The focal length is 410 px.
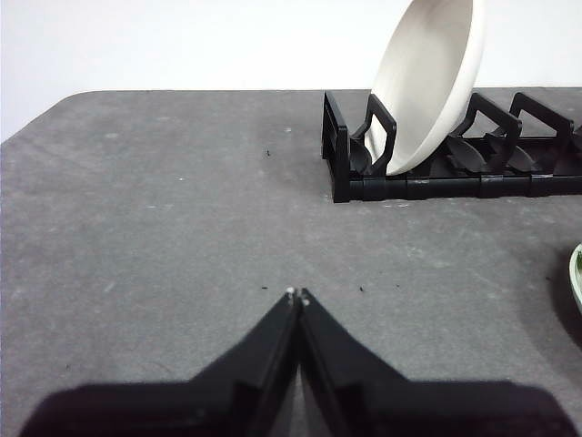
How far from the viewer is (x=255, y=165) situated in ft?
1.599

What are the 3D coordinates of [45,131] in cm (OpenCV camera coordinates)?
(-34.3, -12.0, 56.7)

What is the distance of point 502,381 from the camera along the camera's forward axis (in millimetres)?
246

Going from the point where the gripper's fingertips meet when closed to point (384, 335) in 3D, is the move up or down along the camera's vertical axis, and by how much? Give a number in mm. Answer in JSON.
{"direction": "down", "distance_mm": 50}

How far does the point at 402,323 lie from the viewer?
0.283 meters

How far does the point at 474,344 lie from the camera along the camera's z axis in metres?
0.268

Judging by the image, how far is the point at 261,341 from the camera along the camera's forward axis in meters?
0.094

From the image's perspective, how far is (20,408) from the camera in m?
0.229

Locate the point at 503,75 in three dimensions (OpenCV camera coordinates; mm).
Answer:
(378, -265, 764)

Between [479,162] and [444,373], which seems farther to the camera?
[479,162]

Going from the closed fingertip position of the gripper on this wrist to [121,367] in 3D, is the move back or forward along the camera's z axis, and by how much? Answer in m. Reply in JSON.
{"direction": "forward", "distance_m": 0.119}

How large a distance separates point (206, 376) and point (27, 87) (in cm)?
82.7

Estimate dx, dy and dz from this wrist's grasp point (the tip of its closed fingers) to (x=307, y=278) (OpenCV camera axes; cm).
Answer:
(0.8, 1.9, 18.8)

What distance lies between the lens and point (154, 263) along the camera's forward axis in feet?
1.094

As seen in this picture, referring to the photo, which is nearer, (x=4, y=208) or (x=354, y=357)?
(x=354, y=357)

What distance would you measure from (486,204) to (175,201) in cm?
31.0

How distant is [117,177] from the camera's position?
45.5 centimetres

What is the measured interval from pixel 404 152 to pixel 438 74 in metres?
0.083

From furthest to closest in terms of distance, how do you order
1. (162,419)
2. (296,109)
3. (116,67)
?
(116,67)
(296,109)
(162,419)

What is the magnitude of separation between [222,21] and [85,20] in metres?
0.219

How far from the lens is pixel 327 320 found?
0.106 m

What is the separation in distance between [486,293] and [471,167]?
177mm

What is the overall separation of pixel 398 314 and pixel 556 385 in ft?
0.323

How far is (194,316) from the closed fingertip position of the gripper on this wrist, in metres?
0.174

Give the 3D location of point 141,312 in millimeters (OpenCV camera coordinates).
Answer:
(-109, 65, 288)

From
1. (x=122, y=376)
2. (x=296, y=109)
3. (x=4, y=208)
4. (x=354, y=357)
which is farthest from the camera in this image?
(x=296, y=109)

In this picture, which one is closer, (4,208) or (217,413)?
(217,413)
